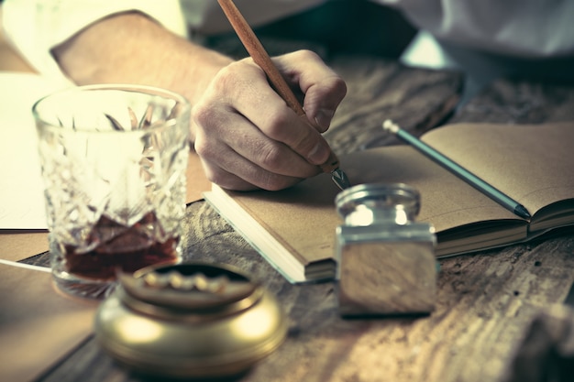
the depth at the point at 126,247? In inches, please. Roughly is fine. 21 inches
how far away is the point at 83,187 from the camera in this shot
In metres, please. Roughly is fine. 0.54 metres
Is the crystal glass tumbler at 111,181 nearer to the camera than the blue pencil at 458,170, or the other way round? the crystal glass tumbler
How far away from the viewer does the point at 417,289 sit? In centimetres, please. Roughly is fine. 52 centimetres
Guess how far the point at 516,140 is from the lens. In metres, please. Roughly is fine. 0.71 metres
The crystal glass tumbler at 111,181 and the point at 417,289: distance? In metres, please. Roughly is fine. 0.16 metres
